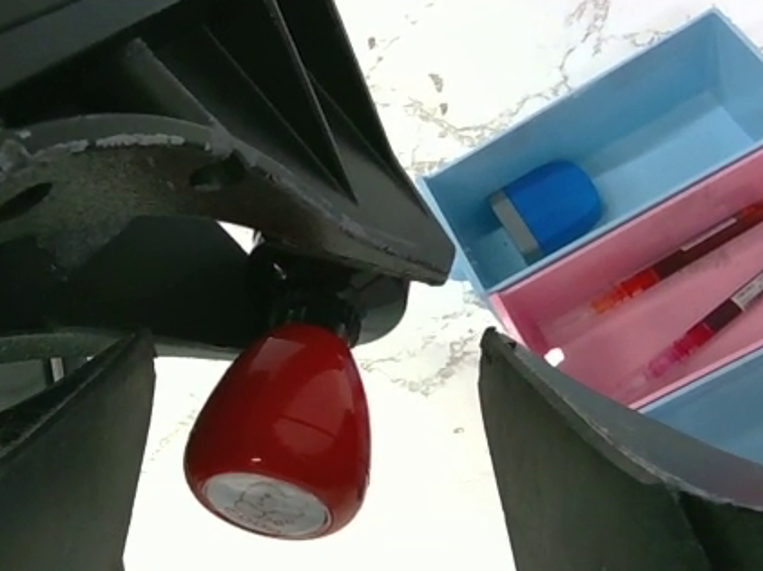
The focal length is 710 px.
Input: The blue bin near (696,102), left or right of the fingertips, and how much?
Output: Looks like 21.3 cm right.
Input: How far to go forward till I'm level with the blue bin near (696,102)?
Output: 23.9 cm forward.
